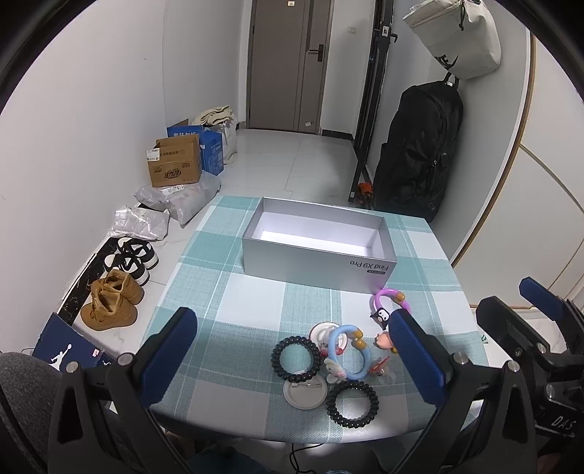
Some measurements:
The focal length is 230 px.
How far is the spot at (198, 276) from where the picture was taken (millimeters)? 276
Camera distance of the spot at (384, 332) (millimeters)? 233
How distant is the spot at (477, 203) from the spot at (173, 334) (millimeters)? 580
the spot at (173, 334) vs the spot at (341, 69), which is further away spot at (341, 69)
When you look at this picture and think about how far things are from the camera, which would you say is nearer, the spot at (477, 203) or the spot at (377, 309)? spot at (377, 309)
Can you tell how far the spot at (266, 144) is from the camera (millimeters)? 1914
Could you tell me how far apart the spot at (266, 144) and the spot at (384, 332) really are (millimeters)? 2014
